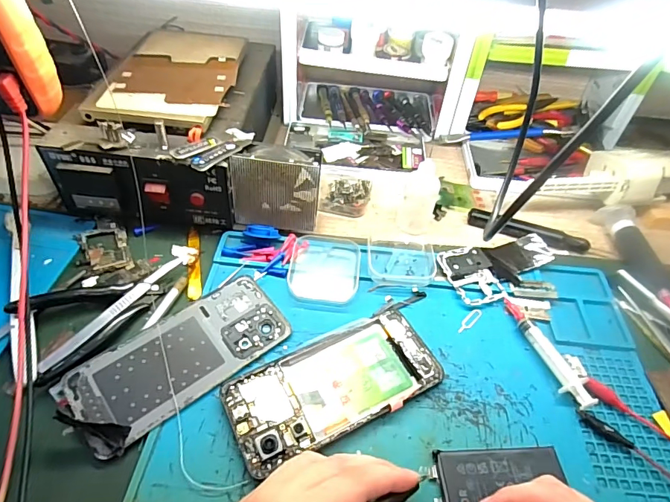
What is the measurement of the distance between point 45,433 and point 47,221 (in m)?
0.214

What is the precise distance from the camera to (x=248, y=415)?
1.005 ft

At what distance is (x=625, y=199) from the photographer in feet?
1.510

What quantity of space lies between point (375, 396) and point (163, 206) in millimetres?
261

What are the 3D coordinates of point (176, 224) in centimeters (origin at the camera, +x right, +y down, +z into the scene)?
(-15.7, -2.6, 42.7)

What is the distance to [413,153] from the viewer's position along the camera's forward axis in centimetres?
54.6

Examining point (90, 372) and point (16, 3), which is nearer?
point (16, 3)

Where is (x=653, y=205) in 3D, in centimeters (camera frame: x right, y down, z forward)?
(36.0, -5.2, 48.1)

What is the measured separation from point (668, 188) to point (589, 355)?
251 millimetres

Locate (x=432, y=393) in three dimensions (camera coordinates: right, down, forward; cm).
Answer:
(7.5, 11.0, 33.2)

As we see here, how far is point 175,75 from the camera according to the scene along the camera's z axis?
429mm

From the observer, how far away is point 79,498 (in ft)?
0.901

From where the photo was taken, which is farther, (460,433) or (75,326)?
(75,326)

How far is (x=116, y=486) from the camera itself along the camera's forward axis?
280mm

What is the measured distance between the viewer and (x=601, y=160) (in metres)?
0.488

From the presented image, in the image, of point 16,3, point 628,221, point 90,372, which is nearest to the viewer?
point 16,3

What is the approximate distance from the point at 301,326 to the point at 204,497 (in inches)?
5.43

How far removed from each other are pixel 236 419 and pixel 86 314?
163 millimetres

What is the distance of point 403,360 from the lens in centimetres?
34.4

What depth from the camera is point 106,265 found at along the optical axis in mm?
393

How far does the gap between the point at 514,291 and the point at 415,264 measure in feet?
0.311

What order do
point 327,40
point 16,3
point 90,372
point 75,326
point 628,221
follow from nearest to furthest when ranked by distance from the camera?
point 16,3, point 90,372, point 75,326, point 628,221, point 327,40

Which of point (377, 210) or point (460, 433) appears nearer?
point (460, 433)
